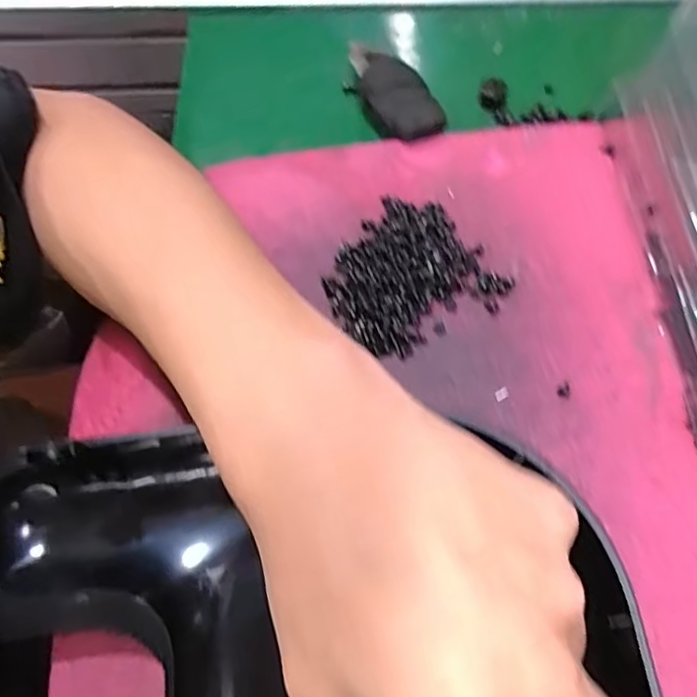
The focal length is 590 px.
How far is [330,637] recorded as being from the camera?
5.91 inches

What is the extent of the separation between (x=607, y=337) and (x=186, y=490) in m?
0.18

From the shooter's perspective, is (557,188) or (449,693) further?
(557,188)

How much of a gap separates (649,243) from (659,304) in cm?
3.2

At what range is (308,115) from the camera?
316mm

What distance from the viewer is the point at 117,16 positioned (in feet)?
1.16

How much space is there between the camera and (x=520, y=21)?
0.33 metres

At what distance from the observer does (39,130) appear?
0.25 meters

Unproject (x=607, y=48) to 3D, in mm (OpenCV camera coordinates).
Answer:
(144, -166, 321)

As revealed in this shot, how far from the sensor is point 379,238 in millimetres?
265

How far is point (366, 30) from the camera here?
0.32 metres

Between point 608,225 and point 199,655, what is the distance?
0.804 ft

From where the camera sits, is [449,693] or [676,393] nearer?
[449,693]

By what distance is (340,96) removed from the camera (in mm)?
314

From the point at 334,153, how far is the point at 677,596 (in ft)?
0.77

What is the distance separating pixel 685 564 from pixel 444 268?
14.6 cm

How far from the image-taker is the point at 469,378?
245 mm

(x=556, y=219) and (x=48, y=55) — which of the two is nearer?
(x=556, y=219)

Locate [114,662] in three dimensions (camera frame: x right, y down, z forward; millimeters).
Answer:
(-80, 108, 208)

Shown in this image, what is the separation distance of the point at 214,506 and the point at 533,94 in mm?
257

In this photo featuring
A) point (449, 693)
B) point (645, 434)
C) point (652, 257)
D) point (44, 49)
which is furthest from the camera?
point (44, 49)

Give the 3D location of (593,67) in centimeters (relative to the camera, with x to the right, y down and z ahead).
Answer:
(13.4, -15.4, 31.8)

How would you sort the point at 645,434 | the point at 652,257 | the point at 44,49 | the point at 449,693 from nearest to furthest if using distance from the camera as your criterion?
the point at 449,693, the point at 645,434, the point at 652,257, the point at 44,49
